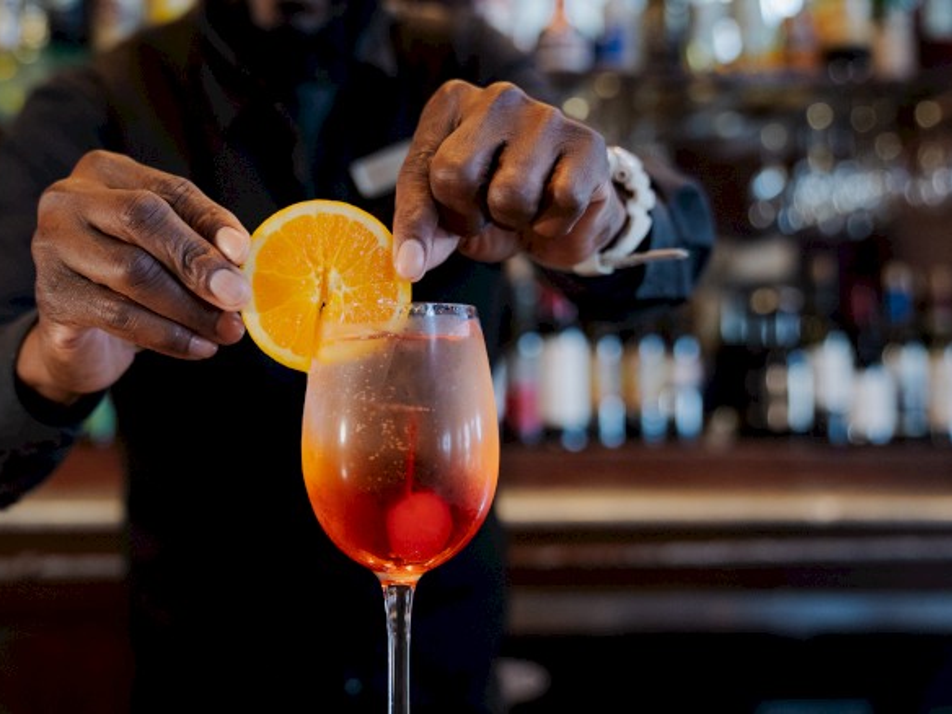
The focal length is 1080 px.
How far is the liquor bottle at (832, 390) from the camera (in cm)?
258.8
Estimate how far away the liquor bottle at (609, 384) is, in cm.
260.4
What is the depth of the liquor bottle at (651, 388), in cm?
259.8
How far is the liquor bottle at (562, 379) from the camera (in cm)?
254.3
